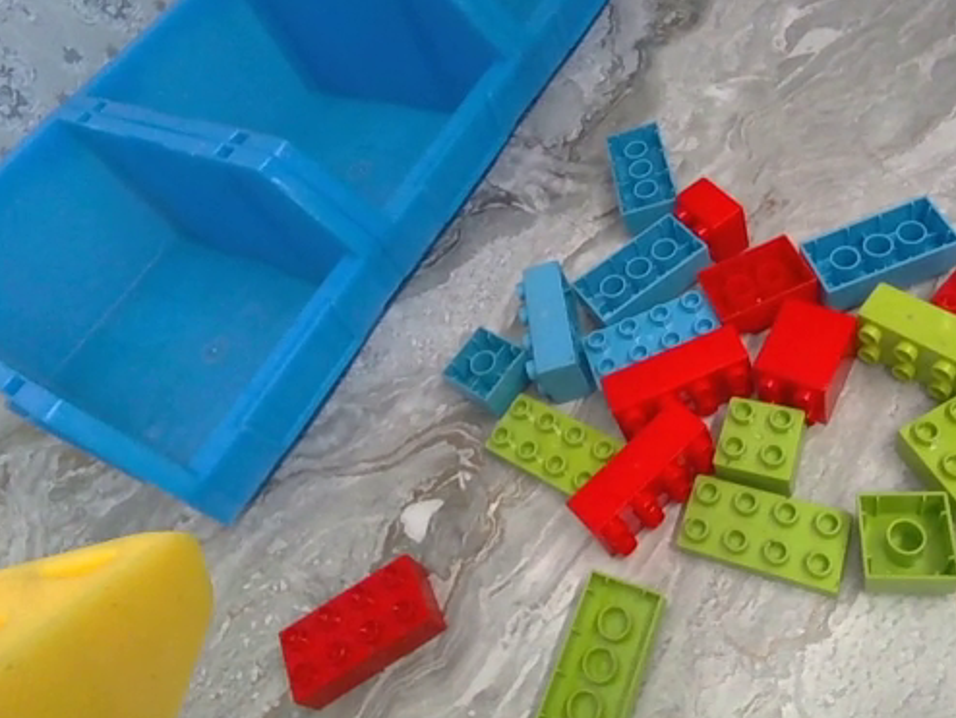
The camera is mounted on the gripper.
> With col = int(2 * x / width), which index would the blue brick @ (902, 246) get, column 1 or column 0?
Column 1.
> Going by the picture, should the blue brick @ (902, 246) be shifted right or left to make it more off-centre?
Right.
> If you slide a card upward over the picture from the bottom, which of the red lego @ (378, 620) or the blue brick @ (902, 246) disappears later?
The blue brick.
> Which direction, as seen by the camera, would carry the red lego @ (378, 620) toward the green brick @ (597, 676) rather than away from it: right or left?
Right.
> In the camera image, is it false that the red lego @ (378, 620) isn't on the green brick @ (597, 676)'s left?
Yes.
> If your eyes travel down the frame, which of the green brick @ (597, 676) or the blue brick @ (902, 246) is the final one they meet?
The green brick.
